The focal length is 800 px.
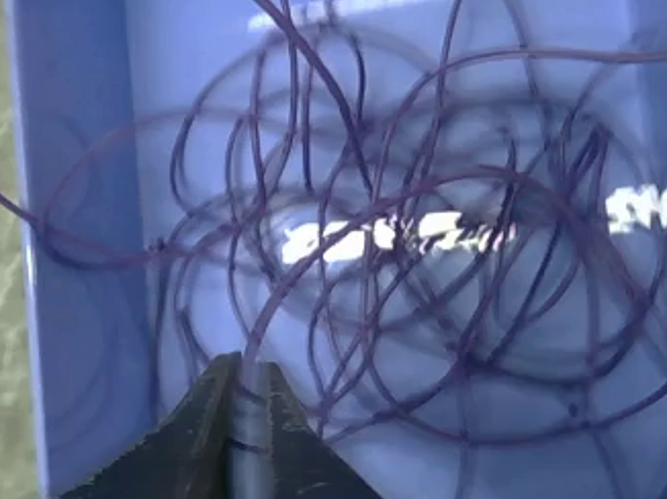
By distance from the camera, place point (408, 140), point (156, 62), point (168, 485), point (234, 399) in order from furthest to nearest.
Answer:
point (156, 62) > point (408, 140) > point (234, 399) > point (168, 485)

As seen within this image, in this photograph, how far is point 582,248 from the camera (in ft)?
0.773

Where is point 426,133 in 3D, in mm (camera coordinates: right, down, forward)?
(28, -35, 247)

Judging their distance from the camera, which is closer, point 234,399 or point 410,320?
point 234,399

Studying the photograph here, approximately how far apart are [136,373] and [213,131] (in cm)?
8.2

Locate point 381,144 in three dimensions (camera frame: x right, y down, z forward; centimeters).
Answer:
(1.4, -3.2, 25.0)

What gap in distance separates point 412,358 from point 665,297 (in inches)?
2.87

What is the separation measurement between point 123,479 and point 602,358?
177 millimetres

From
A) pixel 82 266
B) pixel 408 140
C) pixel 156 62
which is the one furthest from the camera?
pixel 156 62

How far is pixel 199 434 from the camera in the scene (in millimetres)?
102

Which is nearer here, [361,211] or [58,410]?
[58,410]

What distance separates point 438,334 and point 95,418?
103 millimetres

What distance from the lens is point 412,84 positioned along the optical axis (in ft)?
0.818

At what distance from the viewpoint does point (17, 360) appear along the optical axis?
0.278 meters

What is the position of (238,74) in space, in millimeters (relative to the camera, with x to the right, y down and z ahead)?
(-31, -57, 262)

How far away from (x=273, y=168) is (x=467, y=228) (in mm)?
64

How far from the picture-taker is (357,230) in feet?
0.816

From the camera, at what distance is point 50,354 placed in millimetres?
202

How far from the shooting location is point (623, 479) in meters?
0.229

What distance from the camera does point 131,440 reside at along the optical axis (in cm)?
24.0

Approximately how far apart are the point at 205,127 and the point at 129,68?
35 millimetres

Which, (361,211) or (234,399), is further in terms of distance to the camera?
(361,211)

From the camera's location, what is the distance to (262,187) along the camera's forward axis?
256 millimetres
